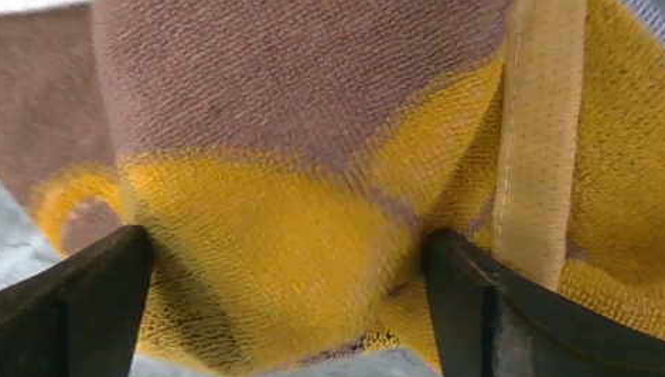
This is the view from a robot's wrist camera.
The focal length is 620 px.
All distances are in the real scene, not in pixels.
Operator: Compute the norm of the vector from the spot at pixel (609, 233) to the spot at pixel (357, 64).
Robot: Approx. 7.0 centimeters.
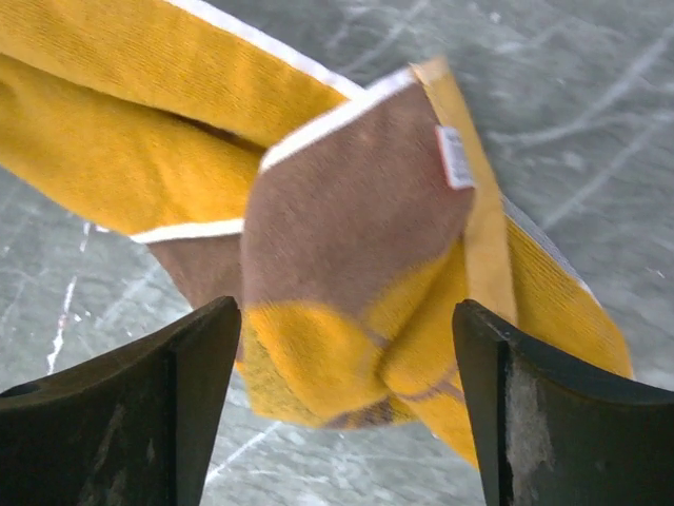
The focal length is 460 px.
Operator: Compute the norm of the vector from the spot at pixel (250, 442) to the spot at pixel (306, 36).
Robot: Approx. 20.5 centimeters.
